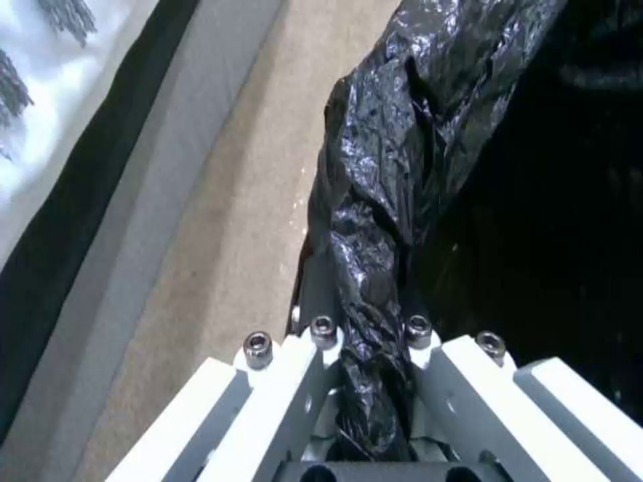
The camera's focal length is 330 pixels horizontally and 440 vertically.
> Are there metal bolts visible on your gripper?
Yes, several
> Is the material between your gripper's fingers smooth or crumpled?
Crumpled
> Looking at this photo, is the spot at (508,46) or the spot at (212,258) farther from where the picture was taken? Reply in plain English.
Seen from the camera, of the spot at (508,46) and the spot at (212,258) the further one is the spot at (212,258).
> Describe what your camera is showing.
A white and grey gripper has crinkled, shiny black plastic between its fingers, above a tan surface, with a grey strip, a black strip and something white at the upper left.
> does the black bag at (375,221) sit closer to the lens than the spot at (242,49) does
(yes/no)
yes
